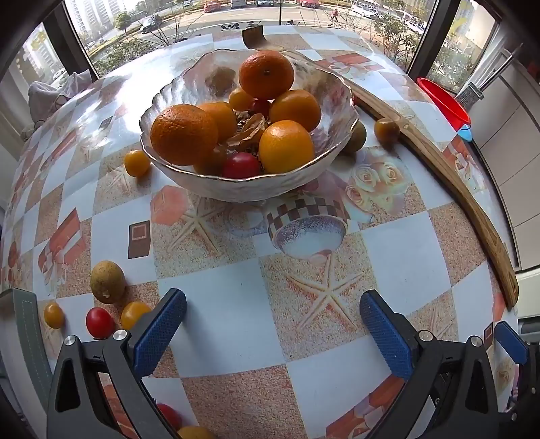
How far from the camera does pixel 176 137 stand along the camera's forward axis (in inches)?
3.22

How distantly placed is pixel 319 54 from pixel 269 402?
1.166ft

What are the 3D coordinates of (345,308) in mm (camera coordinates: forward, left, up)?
(110, -42, -45)

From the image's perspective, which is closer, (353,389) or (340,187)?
(353,389)

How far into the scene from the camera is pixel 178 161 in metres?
0.090

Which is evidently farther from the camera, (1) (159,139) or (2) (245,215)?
(2) (245,215)

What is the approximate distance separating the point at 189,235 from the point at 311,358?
10.5cm

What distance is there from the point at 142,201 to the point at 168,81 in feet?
0.562

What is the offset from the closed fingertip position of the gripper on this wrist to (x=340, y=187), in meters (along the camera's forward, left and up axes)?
(0.004, -0.047, 0.064)

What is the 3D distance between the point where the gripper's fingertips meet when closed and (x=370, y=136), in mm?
144

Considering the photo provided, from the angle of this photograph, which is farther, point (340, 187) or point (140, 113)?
point (140, 113)

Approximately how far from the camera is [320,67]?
173 millimetres

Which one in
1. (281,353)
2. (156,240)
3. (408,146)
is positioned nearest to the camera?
(281,353)

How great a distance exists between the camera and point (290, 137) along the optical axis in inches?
4.11

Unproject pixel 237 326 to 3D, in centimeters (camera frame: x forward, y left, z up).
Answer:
(10.7, 2.0, -5.4)

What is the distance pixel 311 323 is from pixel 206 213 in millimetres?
92

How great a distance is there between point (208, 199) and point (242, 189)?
4.9 centimetres

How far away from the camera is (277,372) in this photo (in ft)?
0.324

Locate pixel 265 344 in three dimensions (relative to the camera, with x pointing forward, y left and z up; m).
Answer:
(0.104, 0.004, -0.064)

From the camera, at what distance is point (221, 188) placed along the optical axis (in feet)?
0.299

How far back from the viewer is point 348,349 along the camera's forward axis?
102 millimetres

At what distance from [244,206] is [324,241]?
5.4 cm

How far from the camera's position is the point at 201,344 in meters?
0.104

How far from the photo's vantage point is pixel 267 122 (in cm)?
12.2

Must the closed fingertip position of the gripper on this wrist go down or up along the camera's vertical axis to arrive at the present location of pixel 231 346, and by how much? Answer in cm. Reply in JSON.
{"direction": "down", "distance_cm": 3.1}

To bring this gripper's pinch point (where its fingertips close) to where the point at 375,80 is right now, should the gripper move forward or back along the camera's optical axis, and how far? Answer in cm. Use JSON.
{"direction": "forward", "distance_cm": 4.9}

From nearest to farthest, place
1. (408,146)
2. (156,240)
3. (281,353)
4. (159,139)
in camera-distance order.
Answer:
(159,139) < (281,353) < (156,240) < (408,146)
